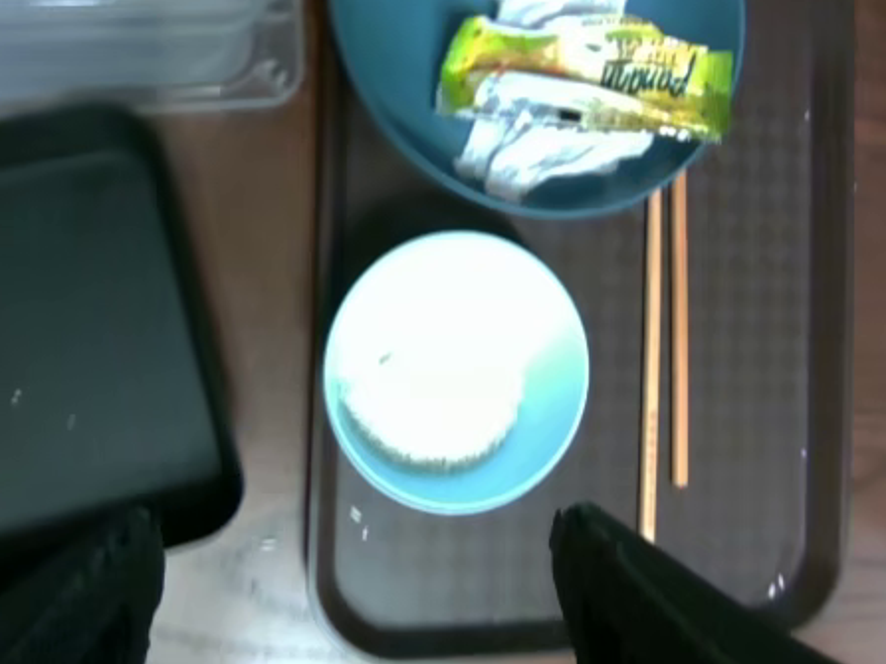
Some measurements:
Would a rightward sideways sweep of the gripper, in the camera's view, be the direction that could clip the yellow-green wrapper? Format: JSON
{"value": "yes"}
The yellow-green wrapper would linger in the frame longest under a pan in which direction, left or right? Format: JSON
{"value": "right"}
